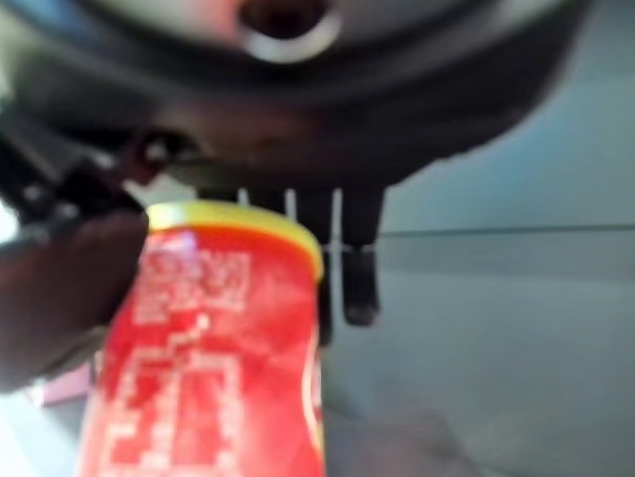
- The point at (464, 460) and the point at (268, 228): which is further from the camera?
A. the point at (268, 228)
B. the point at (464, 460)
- B
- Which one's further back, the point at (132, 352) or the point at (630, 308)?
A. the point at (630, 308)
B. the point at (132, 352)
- A
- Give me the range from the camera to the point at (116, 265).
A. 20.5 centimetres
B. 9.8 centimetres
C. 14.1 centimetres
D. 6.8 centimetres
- B
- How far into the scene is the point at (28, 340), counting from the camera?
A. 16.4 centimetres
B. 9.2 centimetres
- B
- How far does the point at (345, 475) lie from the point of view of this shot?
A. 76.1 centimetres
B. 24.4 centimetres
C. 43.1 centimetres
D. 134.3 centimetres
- B
